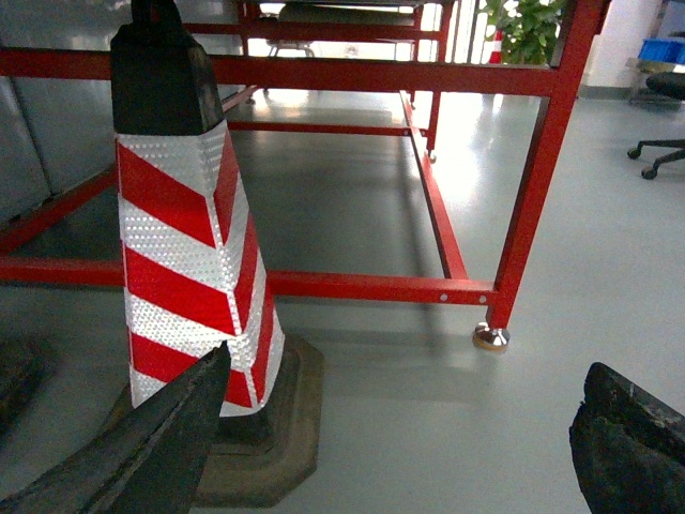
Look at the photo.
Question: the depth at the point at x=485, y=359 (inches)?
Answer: around 35.3 inches

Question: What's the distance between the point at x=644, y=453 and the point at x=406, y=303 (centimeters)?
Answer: around 97.5 centimeters

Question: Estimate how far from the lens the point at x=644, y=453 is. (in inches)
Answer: around 3.0 inches

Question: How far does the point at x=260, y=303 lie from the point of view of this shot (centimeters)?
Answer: around 65.7 centimeters

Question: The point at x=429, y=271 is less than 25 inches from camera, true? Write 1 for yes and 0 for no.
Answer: 0

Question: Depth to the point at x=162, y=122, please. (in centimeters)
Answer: around 46.3 centimeters

